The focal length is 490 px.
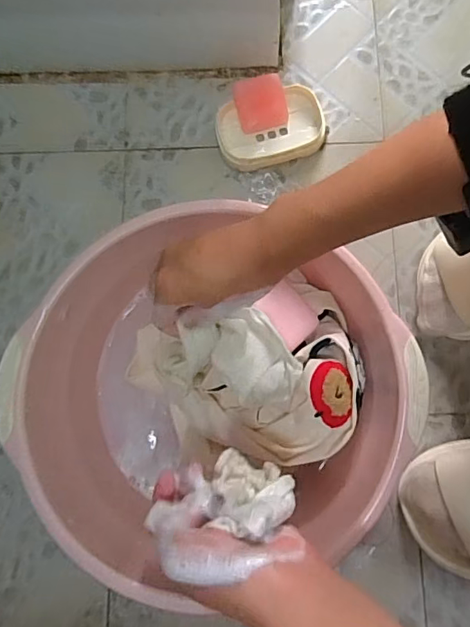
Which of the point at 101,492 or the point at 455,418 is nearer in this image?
the point at 101,492

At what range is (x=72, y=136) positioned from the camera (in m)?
0.571

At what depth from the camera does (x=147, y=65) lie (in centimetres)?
55.7

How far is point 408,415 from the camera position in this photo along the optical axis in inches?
14.99

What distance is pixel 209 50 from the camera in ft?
1.707

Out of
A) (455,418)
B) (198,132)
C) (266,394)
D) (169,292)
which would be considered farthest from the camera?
(198,132)

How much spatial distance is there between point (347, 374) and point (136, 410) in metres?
0.219

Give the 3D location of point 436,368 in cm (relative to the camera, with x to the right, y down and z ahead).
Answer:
(21.5, 5.6, 51.3)

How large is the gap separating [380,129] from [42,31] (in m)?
0.381

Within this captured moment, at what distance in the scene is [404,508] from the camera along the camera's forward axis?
489 mm

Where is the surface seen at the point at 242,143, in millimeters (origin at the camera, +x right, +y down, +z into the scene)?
(9, -197, 542)

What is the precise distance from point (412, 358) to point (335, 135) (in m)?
0.291

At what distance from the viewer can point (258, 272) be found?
311 mm

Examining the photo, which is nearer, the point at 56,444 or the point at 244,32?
the point at 56,444

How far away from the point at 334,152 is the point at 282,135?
2.51 inches

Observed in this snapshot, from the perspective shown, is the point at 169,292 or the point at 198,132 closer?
the point at 169,292

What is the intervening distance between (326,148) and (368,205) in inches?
11.92

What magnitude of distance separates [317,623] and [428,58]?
0.576 meters

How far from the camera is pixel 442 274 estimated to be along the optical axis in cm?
47.1

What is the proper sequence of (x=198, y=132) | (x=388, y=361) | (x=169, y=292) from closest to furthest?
(x=169, y=292) → (x=388, y=361) → (x=198, y=132)

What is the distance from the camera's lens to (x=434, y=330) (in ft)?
1.609

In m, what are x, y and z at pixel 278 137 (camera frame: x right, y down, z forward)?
(0.051, -0.205, 0.542)

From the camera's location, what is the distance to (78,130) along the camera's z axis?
22.51 inches
